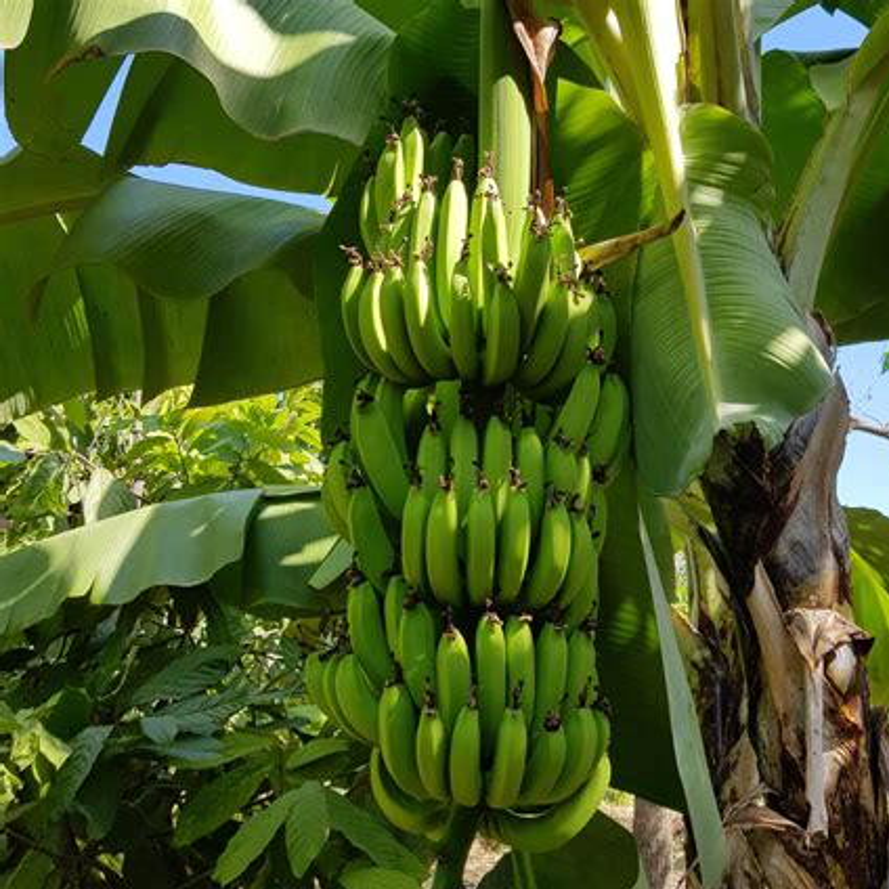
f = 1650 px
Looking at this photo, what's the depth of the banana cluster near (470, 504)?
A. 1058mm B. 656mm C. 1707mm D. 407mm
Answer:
C. 1707mm
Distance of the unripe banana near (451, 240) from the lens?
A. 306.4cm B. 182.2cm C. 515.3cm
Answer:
B. 182.2cm
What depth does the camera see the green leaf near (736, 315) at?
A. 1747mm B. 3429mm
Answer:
A. 1747mm
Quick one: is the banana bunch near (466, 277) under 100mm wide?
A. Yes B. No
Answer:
B. No
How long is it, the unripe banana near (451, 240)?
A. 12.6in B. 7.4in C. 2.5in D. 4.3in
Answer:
B. 7.4in
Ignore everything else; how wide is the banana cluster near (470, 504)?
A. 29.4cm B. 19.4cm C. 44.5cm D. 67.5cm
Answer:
A. 29.4cm
